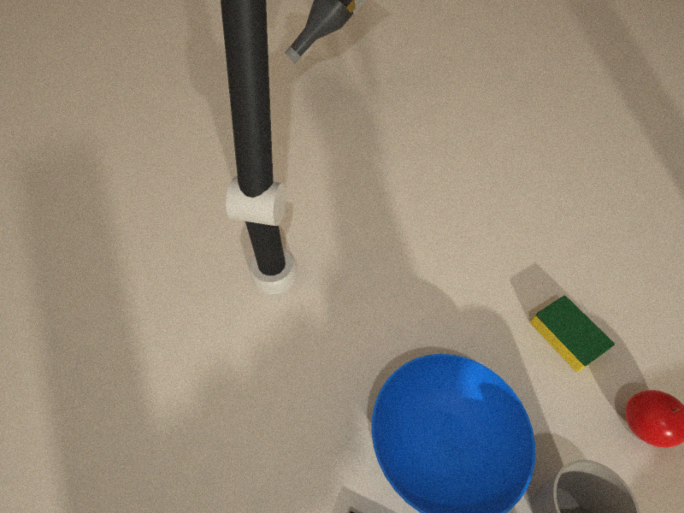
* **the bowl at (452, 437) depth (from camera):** 22 in
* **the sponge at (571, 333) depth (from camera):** 24 in
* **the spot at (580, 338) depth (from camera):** 24 in
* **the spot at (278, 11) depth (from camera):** 47 in
